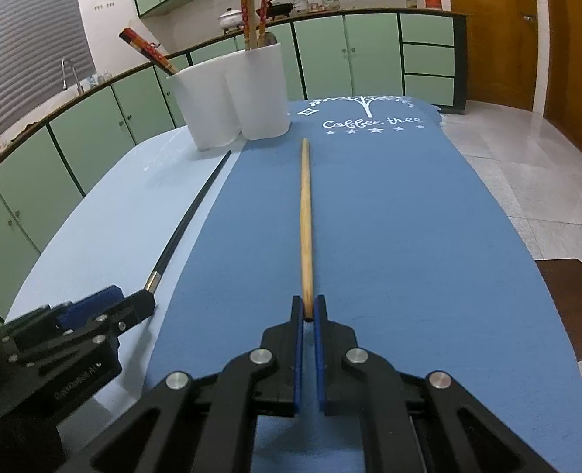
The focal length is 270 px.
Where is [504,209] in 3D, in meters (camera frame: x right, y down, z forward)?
(0.852, -0.112, 0.819)

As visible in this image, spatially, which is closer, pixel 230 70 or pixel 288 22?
pixel 230 70

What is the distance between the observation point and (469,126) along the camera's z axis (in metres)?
1.38

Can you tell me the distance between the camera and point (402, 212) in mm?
186

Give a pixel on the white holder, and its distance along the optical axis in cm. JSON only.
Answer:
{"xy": [236, 98], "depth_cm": 30.4}

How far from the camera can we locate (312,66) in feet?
5.42

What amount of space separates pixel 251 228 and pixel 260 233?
0.035ft

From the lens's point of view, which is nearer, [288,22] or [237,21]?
[288,22]

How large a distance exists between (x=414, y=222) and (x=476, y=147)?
4.787 feet

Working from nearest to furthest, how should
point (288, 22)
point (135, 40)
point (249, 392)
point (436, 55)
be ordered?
point (249, 392), point (135, 40), point (436, 55), point (288, 22)

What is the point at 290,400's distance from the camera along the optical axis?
65mm

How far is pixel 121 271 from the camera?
0.20 metres

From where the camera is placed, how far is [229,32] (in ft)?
5.75

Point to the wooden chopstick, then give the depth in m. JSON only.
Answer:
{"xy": [305, 220], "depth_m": 0.183}

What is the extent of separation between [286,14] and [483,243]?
7.567 feet

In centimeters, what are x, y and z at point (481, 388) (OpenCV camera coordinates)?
(9.0, 7.3, 8.8)

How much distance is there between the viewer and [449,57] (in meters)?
1.26

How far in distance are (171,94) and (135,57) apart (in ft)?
2.52

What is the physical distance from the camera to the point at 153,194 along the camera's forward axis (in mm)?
297
